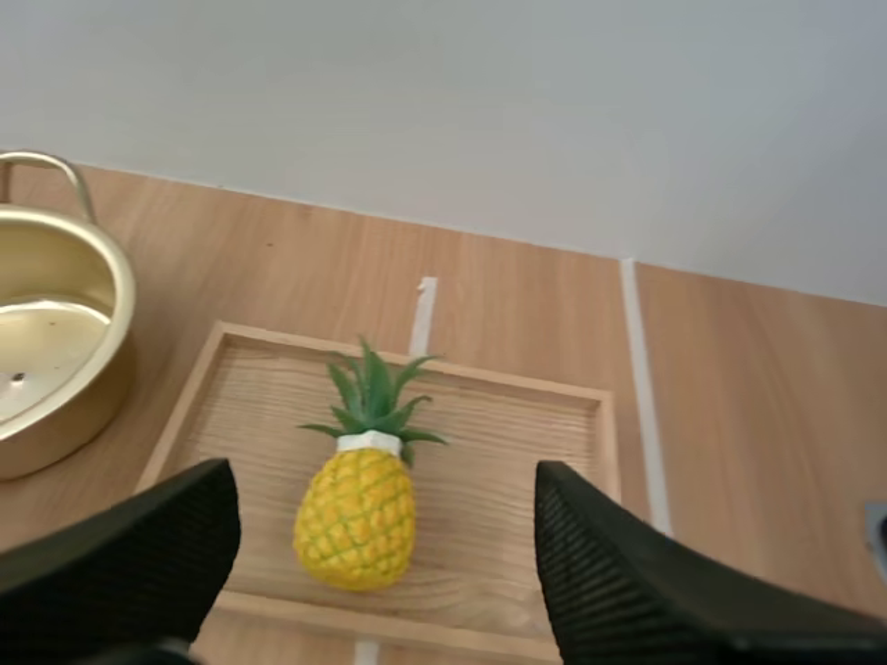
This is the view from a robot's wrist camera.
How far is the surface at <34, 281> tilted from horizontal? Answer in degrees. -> 84
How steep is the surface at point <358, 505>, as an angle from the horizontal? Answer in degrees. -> 0
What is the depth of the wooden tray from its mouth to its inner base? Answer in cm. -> 1.6
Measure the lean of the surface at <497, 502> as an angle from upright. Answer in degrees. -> 90
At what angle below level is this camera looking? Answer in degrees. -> 53
